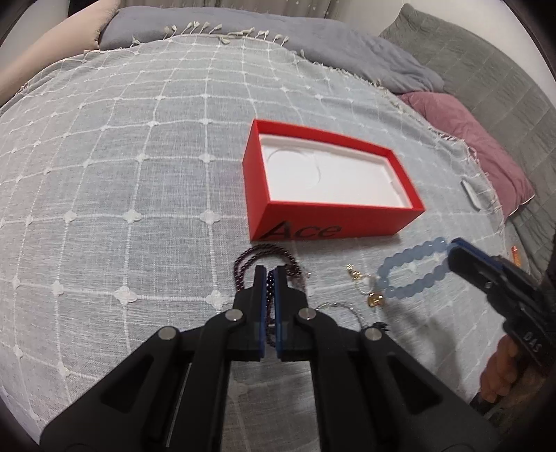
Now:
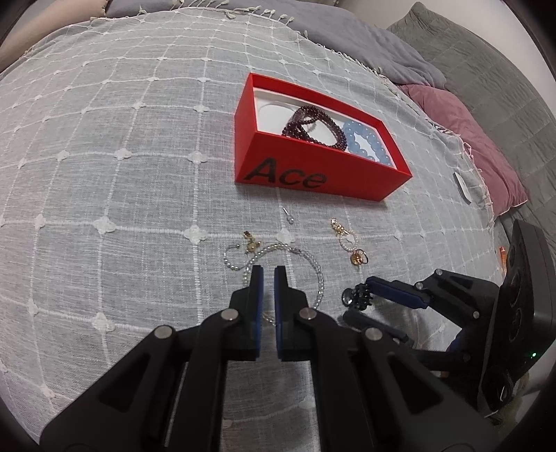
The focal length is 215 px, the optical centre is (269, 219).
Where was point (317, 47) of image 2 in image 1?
[315, 66]
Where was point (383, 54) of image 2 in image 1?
[380, 64]
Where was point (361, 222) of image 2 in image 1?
[376, 262]
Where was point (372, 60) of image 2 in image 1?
[370, 72]
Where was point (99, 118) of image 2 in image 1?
[102, 173]
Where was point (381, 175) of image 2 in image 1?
[395, 215]
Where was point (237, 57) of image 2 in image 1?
[237, 90]
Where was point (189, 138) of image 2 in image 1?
[199, 195]
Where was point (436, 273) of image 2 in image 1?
moved
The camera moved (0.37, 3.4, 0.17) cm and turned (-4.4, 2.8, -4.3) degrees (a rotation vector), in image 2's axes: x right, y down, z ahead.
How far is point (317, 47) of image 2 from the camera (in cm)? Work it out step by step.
In image 1: (315, 66)
Lens distortion: too large to triangulate
Depth: about 41.5 cm
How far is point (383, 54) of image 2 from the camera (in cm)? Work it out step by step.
In image 1: (380, 64)
Lens distortion: too large to triangulate
Depth: about 66.9 cm
